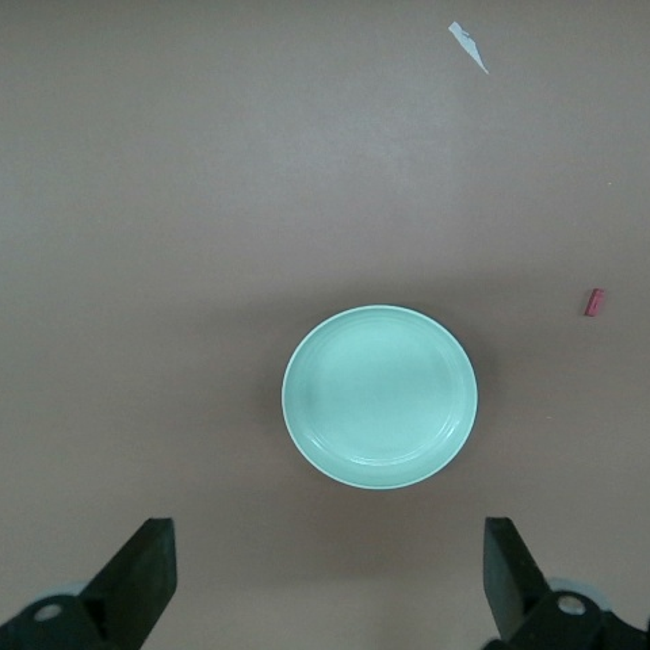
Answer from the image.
Query: Please report the distance between the lens and the pale mint-green plate.
Result: Approximately 55.0 centimeters
Query: Determine the physical width of the pale mint-green plate.
Result: Approximately 19.6 centimeters
